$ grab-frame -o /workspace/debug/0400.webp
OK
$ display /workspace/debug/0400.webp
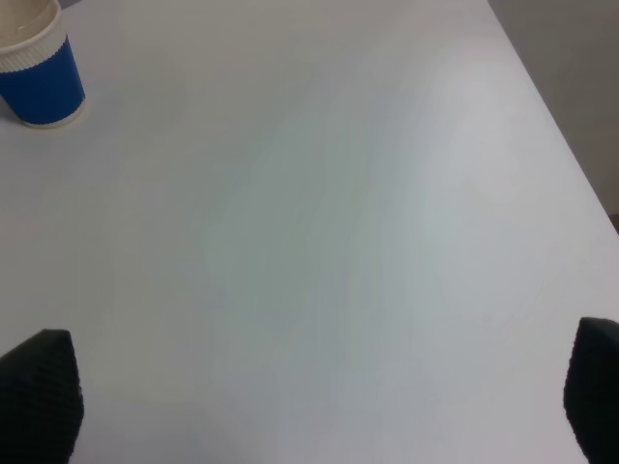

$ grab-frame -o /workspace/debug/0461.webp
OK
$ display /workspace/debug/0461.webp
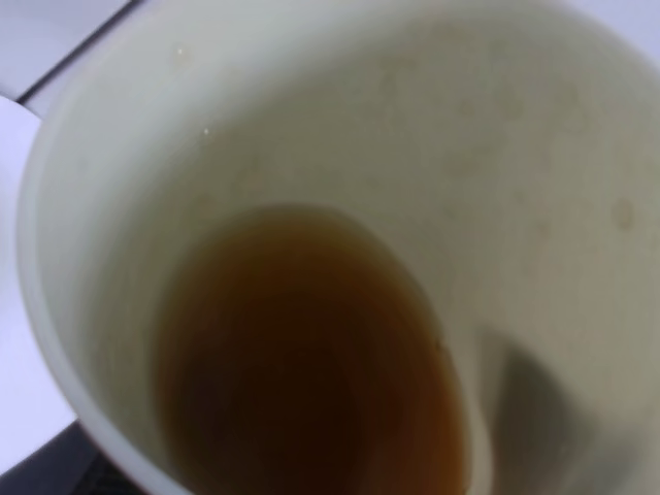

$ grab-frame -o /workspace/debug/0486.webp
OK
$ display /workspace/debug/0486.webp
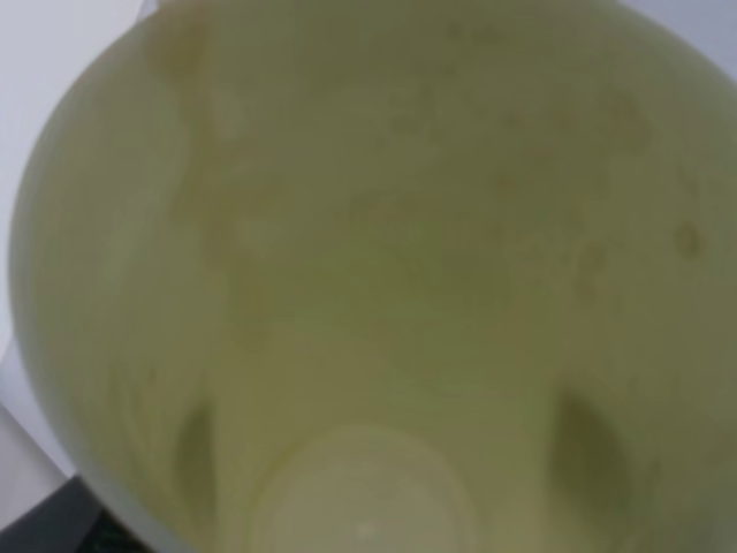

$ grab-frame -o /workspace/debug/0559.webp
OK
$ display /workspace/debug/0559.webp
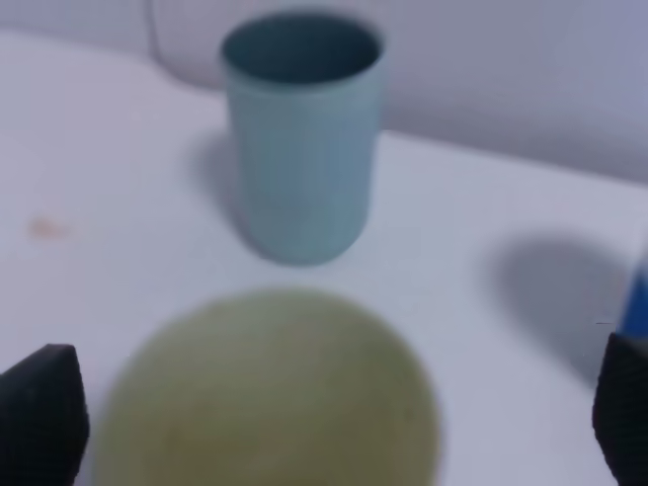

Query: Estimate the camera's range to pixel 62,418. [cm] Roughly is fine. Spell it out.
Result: Eleven centimetres.
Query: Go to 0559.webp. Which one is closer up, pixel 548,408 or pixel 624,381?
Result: Pixel 624,381.
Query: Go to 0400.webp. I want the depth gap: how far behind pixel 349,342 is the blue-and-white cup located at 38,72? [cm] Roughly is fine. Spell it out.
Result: Eight centimetres.
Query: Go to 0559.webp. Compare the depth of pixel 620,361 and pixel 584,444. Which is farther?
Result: Pixel 584,444.
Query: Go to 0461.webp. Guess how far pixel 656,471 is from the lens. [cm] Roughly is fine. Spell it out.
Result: Nine centimetres.
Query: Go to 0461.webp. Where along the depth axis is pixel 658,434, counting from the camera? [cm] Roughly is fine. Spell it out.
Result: Nine centimetres.
